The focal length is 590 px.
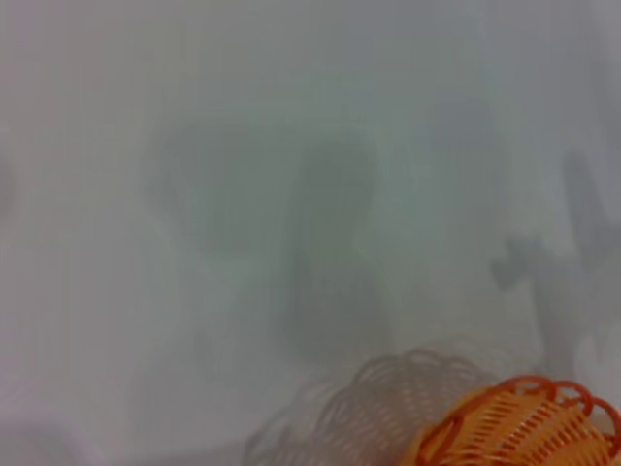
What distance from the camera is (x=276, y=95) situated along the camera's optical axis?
252 mm

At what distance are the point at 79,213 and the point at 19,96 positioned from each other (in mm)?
39

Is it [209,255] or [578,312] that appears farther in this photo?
[578,312]

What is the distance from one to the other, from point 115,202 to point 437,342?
0.551ft

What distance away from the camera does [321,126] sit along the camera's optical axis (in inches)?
10.48

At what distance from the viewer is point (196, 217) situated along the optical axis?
0.695ft

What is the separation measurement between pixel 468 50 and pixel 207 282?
0.810ft

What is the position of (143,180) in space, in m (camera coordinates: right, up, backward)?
(-0.055, 0.019, -0.201)

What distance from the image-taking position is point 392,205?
0.29 meters

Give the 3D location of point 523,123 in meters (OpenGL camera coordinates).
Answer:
(0.146, 0.074, -0.396)

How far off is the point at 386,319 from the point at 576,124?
28.0cm

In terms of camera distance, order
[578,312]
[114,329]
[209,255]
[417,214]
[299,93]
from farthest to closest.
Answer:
[578,312] > [417,214] > [299,93] > [209,255] > [114,329]

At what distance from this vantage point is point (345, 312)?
250 mm

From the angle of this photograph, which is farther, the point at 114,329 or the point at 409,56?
the point at 409,56

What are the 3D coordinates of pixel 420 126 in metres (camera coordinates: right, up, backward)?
(0.062, 0.058, -0.317)

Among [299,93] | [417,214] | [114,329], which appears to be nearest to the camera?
[114,329]

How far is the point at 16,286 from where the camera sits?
16.9 cm

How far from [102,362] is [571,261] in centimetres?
32.4

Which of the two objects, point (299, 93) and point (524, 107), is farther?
point (524, 107)

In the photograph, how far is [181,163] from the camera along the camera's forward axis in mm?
213

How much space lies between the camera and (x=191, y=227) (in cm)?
21.0

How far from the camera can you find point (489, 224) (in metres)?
0.34
